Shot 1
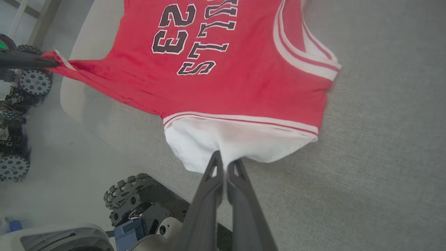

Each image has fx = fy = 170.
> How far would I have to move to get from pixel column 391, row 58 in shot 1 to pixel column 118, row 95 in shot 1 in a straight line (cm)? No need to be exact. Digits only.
37
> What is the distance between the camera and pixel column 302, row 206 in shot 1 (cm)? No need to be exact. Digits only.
19
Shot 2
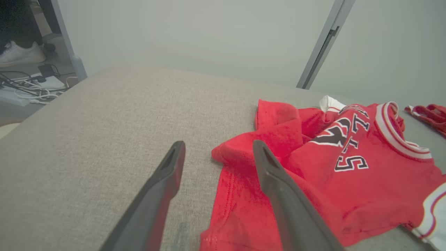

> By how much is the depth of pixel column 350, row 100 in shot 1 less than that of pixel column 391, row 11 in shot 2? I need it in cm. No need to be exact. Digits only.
37
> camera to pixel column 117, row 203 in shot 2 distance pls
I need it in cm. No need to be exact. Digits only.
16
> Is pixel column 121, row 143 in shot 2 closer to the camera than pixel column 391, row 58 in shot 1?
No.
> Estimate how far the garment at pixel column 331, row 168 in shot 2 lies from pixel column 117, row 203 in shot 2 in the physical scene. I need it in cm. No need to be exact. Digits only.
22
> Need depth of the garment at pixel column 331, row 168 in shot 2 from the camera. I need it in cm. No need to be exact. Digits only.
18
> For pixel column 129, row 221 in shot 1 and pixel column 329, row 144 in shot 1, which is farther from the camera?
pixel column 129, row 221 in shot 1
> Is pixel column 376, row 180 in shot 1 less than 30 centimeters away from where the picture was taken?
Yes.
